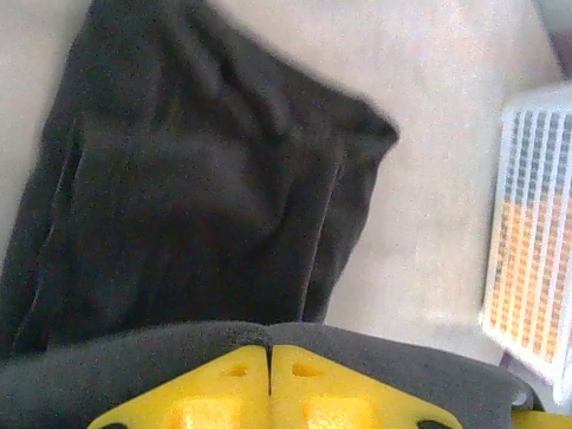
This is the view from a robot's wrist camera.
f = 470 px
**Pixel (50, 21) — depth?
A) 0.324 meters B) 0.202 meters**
B) 0.202 meters

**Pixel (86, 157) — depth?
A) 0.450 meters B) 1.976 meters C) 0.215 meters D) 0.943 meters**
C) 0.215 meters

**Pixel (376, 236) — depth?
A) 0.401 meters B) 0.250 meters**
A) 0.401 meters

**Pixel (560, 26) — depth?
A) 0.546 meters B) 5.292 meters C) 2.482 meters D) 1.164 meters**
A) 0.546 meters

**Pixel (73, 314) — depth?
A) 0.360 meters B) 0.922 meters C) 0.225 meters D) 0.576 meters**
C) 0.225 meters

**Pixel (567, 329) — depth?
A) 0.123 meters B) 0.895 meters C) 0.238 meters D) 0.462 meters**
D) 0.462 meters

